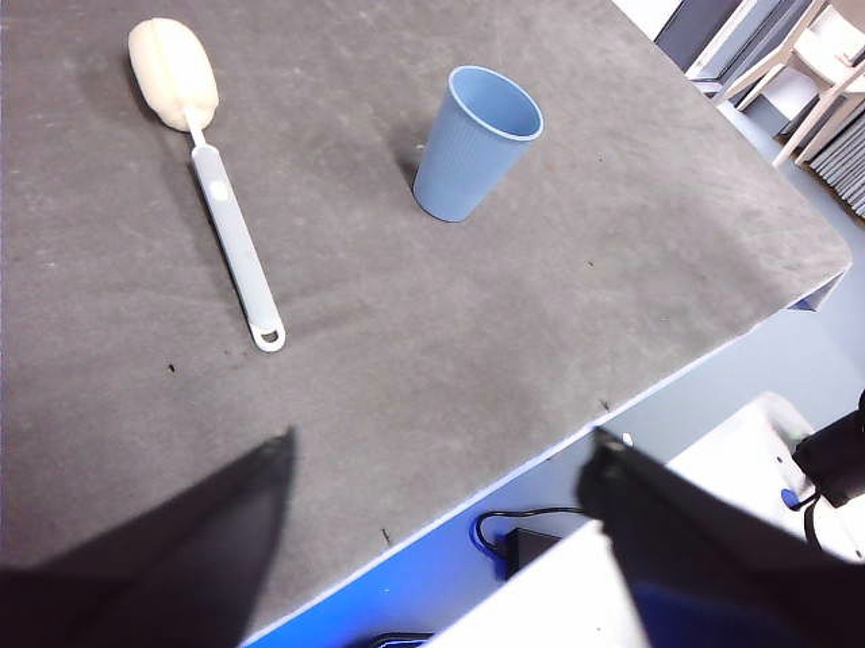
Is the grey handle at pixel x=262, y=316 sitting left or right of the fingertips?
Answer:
left
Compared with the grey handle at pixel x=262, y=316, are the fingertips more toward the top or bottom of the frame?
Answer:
bottom
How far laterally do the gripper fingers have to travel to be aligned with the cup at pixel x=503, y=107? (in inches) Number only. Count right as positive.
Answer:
+2.0
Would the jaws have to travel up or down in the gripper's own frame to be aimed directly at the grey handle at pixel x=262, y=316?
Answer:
down
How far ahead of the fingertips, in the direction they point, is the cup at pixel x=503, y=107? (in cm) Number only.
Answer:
42.8
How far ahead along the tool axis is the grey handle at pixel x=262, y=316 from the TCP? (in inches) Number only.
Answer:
10.0
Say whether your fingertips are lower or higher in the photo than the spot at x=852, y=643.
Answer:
higher
